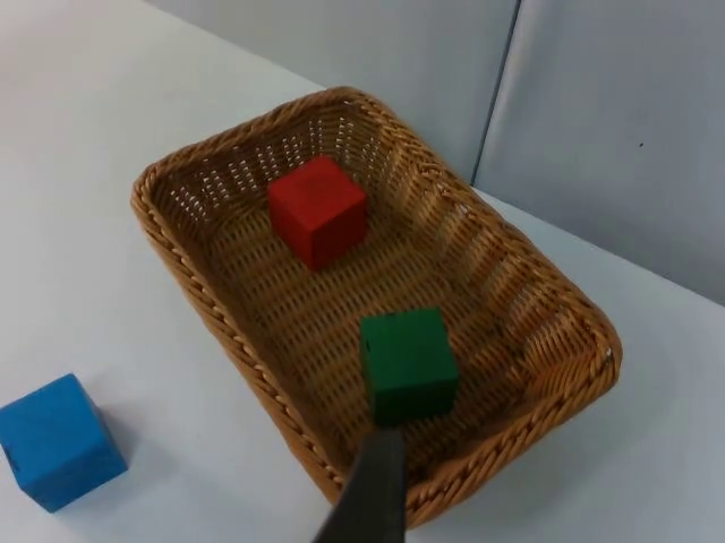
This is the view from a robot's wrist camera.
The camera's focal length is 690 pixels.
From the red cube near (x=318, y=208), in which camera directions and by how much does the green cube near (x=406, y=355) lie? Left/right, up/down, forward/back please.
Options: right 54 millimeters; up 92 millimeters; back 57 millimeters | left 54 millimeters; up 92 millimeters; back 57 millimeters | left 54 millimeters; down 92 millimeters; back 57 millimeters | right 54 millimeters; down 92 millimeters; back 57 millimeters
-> right 54 millimeters; down 92 millimeters; back 57 millimeters
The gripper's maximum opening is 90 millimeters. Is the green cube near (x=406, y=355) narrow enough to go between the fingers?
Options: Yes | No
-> Yes
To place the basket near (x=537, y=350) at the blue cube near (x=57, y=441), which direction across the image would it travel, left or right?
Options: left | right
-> left
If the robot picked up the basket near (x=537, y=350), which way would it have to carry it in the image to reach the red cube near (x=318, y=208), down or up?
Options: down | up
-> up
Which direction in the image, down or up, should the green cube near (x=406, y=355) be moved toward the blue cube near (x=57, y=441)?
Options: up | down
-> down
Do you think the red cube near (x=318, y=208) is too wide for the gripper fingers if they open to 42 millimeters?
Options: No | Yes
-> Yes
